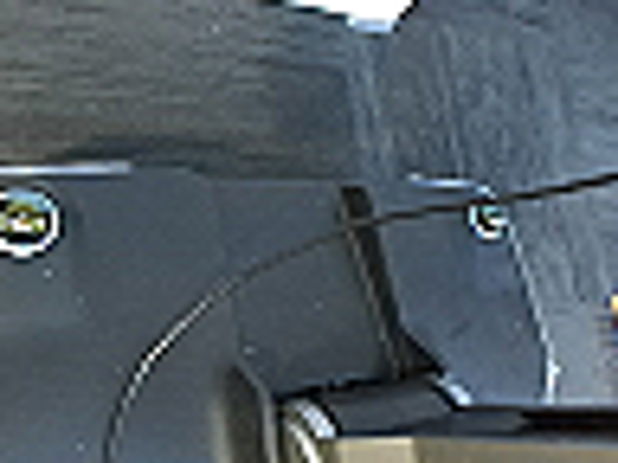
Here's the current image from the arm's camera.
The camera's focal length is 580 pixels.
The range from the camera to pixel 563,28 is 144.0cm.
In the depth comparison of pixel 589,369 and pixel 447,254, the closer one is pixel 447,254.
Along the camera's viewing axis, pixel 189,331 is 52.4cm out.
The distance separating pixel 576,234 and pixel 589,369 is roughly 29.8cm.
